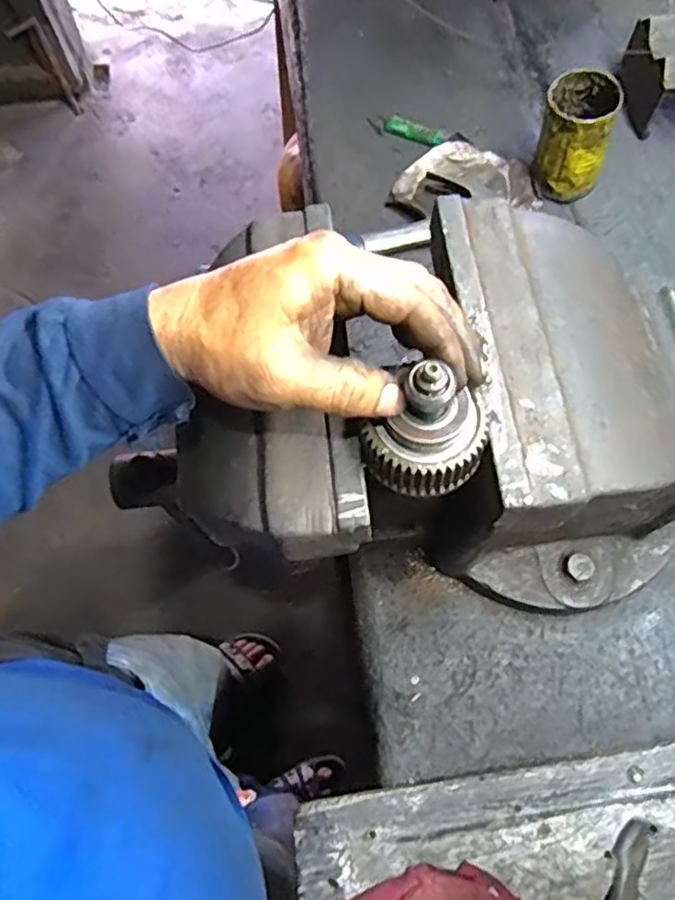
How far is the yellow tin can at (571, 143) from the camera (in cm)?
70.1
